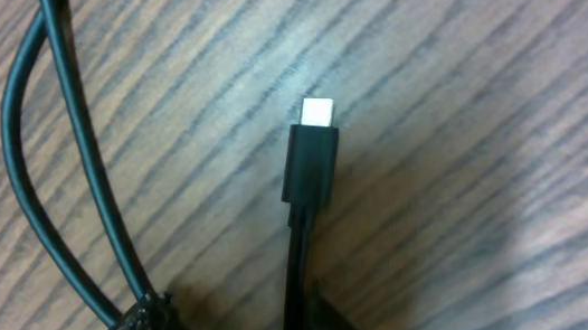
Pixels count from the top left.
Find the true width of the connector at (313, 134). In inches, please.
0.5 inches
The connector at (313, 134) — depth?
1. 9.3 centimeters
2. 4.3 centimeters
1
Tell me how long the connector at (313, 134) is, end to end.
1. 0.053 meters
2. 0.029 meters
2
